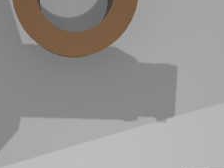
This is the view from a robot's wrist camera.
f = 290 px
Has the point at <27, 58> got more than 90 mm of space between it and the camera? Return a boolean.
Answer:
true
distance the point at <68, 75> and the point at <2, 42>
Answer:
36 mm
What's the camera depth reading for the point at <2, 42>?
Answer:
134 mm
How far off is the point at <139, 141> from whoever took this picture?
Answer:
149 mm
